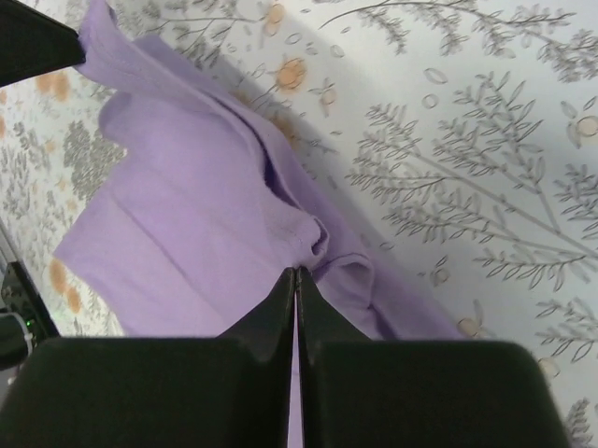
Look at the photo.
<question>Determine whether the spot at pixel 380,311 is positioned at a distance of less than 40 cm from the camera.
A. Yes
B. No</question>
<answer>A</answer>
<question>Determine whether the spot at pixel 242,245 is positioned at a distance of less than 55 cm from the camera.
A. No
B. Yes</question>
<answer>B</answer>
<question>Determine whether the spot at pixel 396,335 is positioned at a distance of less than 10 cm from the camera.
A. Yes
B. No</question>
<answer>B</answer>
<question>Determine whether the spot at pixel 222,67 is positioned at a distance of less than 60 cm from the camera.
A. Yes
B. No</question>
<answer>A</answer>
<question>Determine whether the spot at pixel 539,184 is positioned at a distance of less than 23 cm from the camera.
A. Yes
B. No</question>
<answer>A</answer>
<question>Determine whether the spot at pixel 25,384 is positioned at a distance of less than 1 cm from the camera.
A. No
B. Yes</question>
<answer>A</answer>
